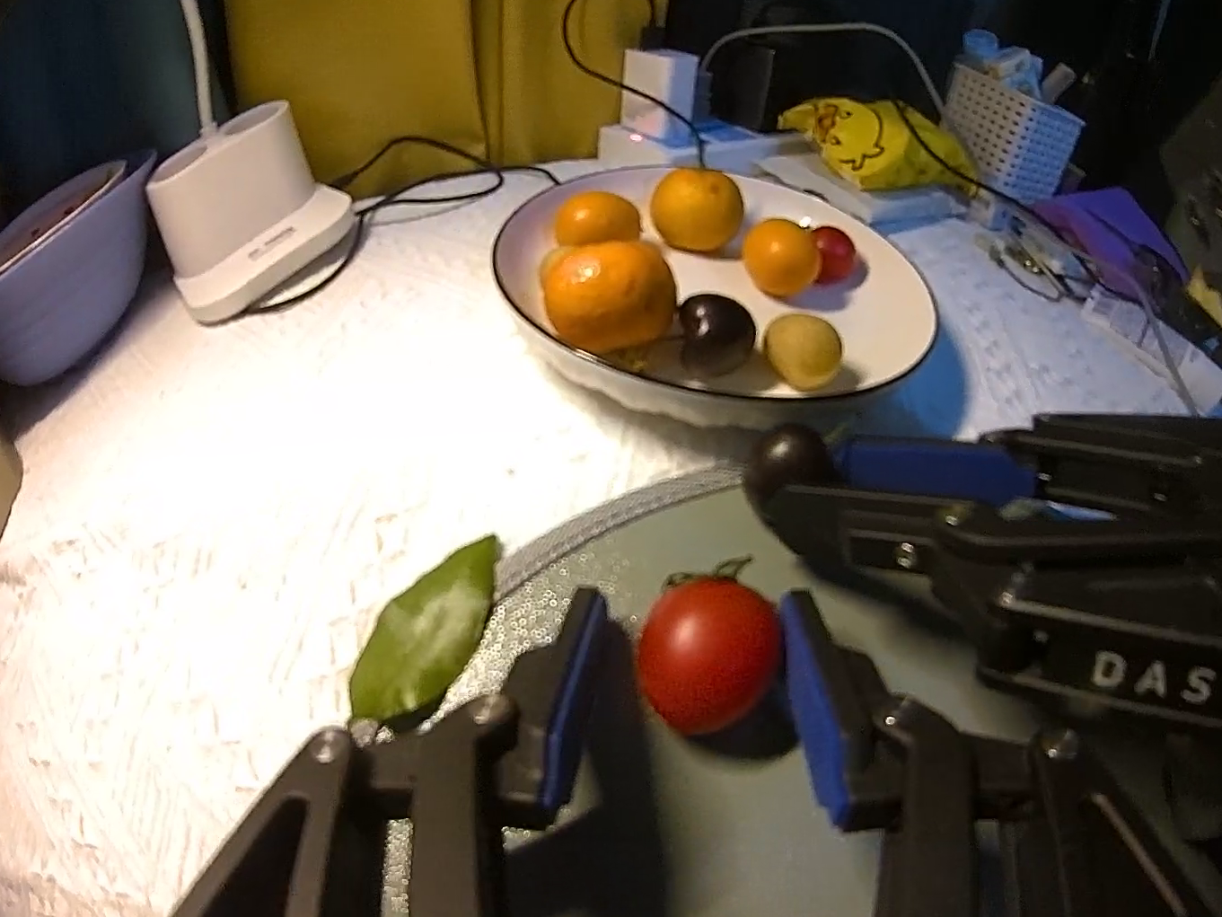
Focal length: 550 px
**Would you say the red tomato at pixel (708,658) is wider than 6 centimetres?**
No

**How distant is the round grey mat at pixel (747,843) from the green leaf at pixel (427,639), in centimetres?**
I get 8.8 centimetres.

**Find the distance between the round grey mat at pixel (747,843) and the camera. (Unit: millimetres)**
Close to 100 millimetres.

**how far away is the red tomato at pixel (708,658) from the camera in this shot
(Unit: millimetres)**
102 millimetres from the camera.

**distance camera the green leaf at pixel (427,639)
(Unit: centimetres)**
Looks like 11.8 centimetres.

